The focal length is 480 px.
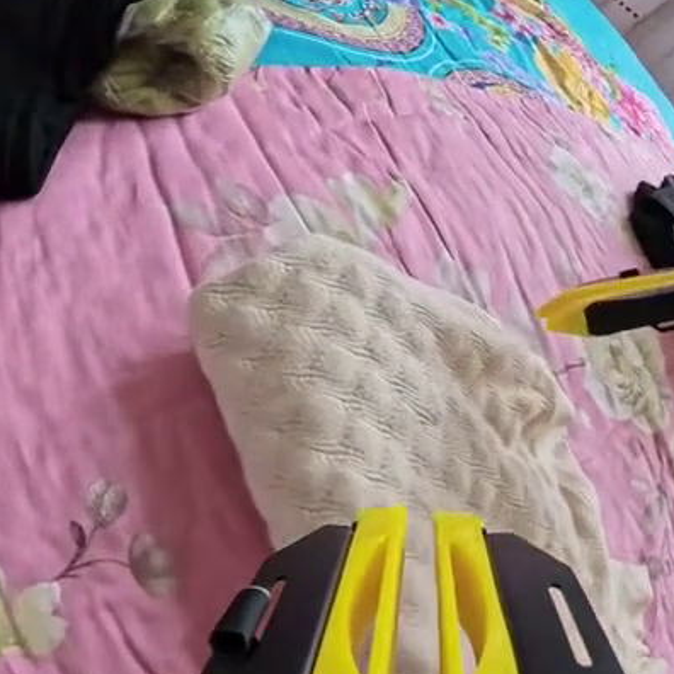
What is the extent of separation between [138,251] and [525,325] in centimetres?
36.5

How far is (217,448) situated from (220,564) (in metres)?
0.073

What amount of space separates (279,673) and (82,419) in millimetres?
257

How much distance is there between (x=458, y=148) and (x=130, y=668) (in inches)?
23.14

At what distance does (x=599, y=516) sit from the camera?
1.262ft

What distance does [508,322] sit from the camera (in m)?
0.470

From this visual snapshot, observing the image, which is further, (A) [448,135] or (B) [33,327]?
(A) [448,135]

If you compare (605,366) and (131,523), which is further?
(605,366)

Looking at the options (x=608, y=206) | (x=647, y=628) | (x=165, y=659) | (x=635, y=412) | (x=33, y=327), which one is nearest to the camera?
(x=165, y=659)

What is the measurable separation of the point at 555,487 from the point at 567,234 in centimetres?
35.4

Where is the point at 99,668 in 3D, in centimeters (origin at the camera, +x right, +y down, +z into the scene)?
(-14.5, 16.9, 21.0)

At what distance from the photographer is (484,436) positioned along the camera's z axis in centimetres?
33.3

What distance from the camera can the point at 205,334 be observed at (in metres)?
0.285

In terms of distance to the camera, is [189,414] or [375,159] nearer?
[189,414]

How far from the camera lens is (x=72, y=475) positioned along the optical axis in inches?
10.19

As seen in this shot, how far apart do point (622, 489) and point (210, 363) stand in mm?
434

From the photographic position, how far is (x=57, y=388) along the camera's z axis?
27.9 centimetres

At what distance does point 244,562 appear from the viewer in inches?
10.65

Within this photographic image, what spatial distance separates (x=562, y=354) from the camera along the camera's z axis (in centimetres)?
49.3

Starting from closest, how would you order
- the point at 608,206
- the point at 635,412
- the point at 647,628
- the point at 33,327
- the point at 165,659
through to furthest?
the point at 165,659 → the point at 33,327 → the point at 647,628 → the point at 635,412 → the point at 608,206

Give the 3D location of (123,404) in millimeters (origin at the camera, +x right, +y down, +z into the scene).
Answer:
(-135, 34, 291)

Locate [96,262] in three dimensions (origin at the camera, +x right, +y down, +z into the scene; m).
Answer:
(-0.168, -0.061, 0.328)

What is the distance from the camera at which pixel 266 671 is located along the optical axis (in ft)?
0.218
